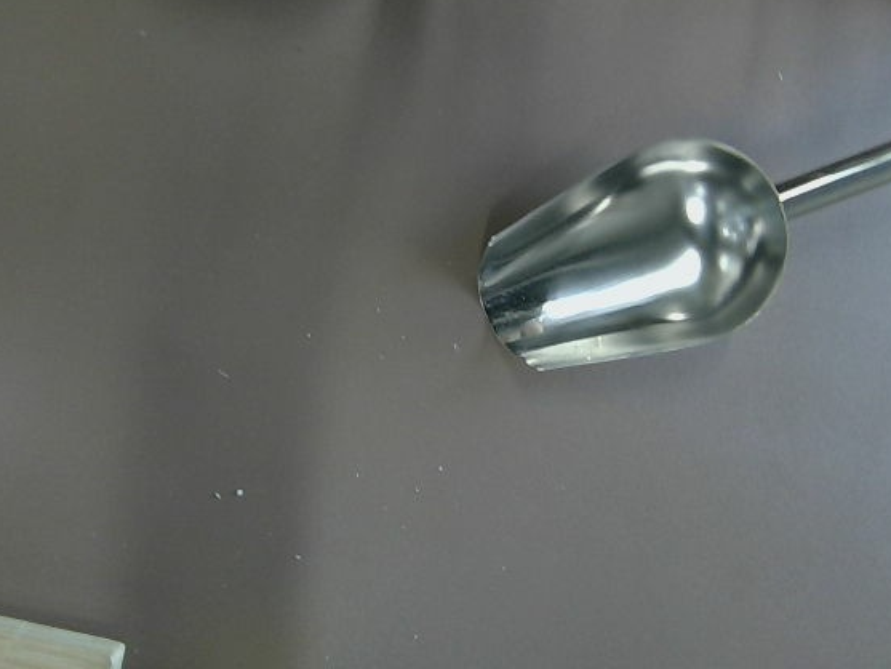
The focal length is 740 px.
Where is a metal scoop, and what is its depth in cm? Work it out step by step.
Position in the image: (659, 253)
Endpoints: (686, 140), (765, 299)
Size in the image = √((765 - 686)² + (299 - 140)²) = 178 px
Real size ≈ 8.5 cm
Depth = focal length · real size / size in the image = 740 · 8.5 / 178 = 35.3 cm
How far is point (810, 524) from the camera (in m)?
0.40
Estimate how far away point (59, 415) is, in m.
0.37
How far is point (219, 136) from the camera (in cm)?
37.5
